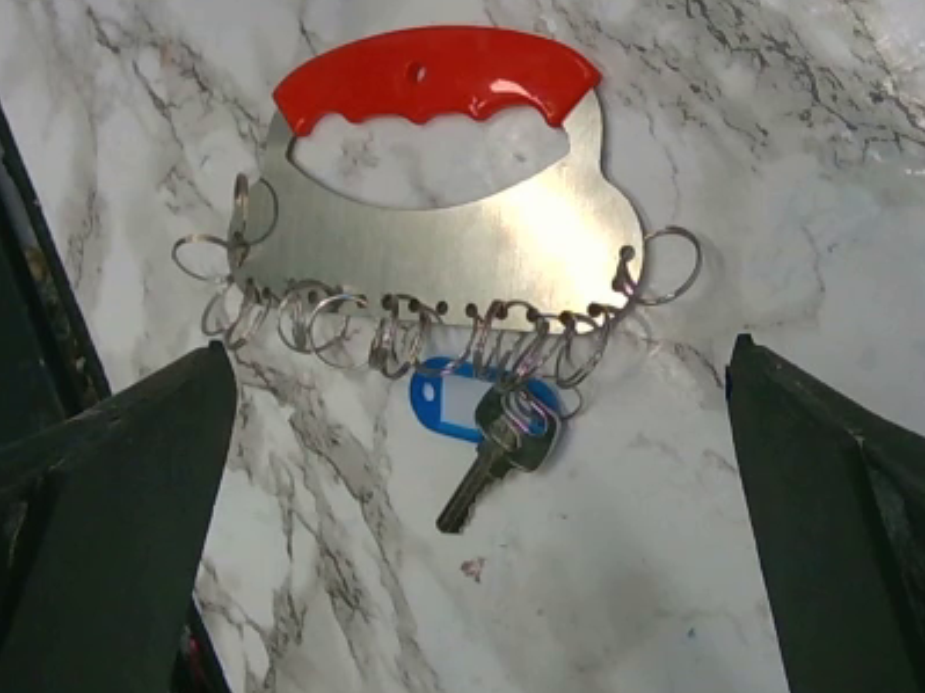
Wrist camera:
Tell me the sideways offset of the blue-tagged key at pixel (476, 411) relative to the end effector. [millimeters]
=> left 5 mm
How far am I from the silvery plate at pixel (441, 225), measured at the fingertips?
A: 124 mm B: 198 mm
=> A
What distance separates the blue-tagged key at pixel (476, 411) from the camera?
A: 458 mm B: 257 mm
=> B
